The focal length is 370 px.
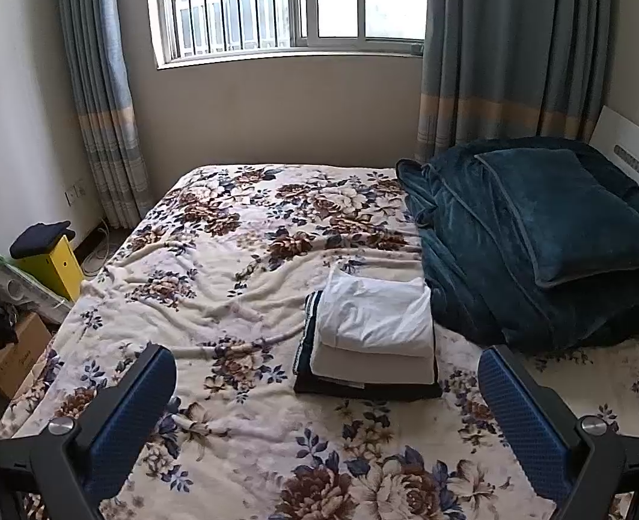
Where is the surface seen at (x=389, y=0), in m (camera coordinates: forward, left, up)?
(1.308, -0.305, 1.122)

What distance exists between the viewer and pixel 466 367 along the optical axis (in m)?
0.742

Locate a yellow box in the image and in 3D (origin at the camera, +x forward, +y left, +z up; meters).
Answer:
(61, 266), at (1.247, 1.055, -0.045)

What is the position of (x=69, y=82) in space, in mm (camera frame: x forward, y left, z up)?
(1561, 1425, 970)

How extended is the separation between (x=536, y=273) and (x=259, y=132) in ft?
4.308

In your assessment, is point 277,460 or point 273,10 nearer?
point 277,460

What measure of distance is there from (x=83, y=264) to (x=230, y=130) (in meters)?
1.040

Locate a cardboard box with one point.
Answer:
(15, 360)

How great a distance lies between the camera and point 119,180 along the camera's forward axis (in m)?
1.726

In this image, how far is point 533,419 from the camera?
0.088m

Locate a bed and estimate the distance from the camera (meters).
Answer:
(226, 444), 0.575 meters

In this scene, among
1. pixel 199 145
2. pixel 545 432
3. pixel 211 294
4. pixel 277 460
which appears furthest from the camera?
pixel 199 145

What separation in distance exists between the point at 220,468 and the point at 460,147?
113.8 cm

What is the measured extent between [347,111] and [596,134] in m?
1.075

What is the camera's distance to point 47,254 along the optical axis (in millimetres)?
1182

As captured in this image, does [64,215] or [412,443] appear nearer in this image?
[412,443]

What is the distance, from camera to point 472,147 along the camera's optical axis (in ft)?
3.654

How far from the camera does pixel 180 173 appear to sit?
1787 mm

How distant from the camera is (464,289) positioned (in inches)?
31.80

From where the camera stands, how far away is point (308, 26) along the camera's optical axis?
1.420 metres
